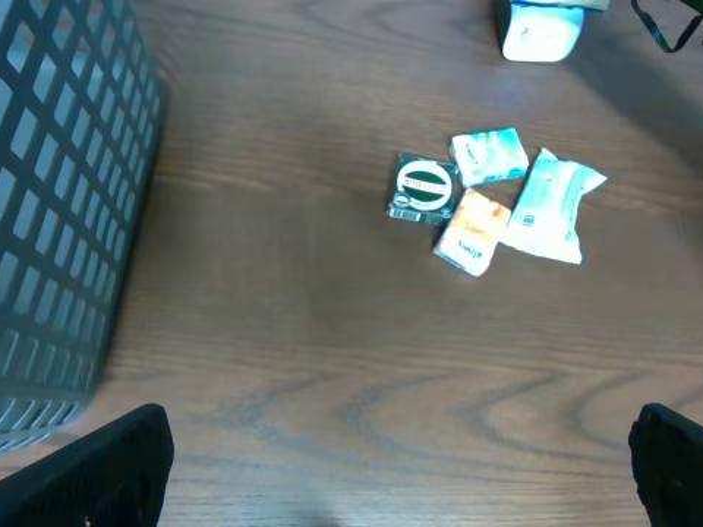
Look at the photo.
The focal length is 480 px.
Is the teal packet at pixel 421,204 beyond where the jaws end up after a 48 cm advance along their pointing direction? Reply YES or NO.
NO.
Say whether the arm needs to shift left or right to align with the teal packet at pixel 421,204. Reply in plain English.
With respect to the fingers, the teal packet at pixel 421,204 is located on the right.
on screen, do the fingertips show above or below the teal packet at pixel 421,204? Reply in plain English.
In the image, the fingertips are below the teal packet at pixel 421,204.
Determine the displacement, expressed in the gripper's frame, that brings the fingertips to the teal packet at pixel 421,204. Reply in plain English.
In the tool frame, the offset from the fingertips to the teal packet at pixel 421,204 is 2.2 cm right, 8.2 cm down and 38.0 cm forward.
